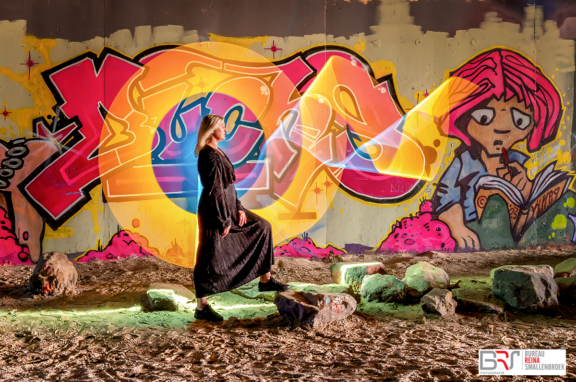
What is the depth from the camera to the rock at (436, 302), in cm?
392.4
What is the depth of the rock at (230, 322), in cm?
381.4
